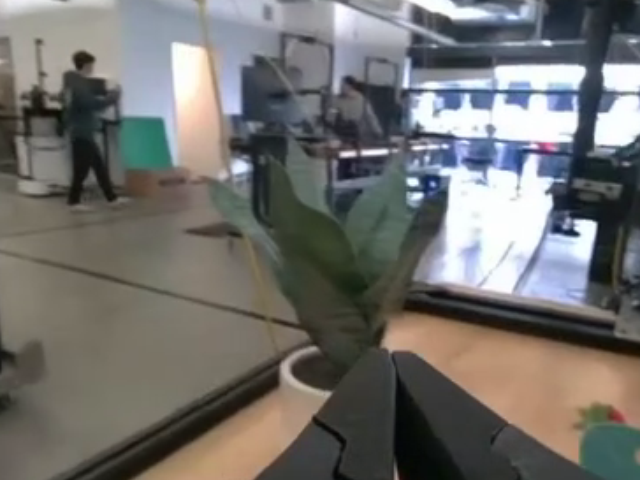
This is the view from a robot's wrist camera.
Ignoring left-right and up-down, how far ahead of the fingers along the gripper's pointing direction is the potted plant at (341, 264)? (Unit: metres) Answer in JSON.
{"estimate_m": 0.256}
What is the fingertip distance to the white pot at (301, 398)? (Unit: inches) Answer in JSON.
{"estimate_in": 12.0}
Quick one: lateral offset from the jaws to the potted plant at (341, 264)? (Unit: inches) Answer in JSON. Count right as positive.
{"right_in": -0.5}
